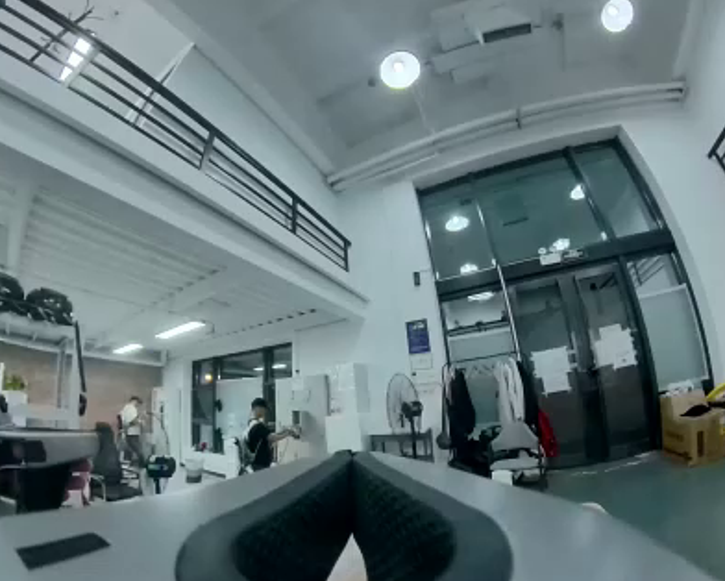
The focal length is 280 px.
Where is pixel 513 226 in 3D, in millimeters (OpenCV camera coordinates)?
(2291, -998, 3983)

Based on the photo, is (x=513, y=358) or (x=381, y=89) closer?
(x=513, y=358)

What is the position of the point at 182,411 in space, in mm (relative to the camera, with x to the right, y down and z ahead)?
(-4199, 2759, 5425)

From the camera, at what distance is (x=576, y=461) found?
2.658 meters

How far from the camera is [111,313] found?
3.569 m

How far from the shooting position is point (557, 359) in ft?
10.376

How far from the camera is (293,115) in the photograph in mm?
4050

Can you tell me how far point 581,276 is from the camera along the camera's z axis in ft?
10.814

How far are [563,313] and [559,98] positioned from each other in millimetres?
3282

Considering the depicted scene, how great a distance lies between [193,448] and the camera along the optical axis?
4992 millimetres

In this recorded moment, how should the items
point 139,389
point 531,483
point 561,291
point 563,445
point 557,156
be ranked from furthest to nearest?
point 139,389
point 557,156
point 561,291
point 563,445
point 531,483

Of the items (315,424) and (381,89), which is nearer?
(315,424)

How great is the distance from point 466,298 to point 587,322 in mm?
1676

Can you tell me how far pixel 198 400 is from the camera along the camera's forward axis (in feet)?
18.069

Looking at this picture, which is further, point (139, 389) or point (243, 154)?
point (139, 389)

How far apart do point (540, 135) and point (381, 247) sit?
3.161 metres

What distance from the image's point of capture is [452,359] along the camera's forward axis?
375.1 centimetres

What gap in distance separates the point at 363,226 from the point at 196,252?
3.091m

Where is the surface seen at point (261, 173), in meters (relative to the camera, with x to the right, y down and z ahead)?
(-1.155, -1.379, 3.042)

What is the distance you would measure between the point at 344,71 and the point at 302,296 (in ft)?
11.847

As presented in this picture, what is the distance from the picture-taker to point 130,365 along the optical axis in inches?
203.15

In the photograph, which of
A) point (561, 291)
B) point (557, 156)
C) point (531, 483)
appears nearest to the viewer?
point (531, 483)

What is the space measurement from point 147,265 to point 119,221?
1.197m
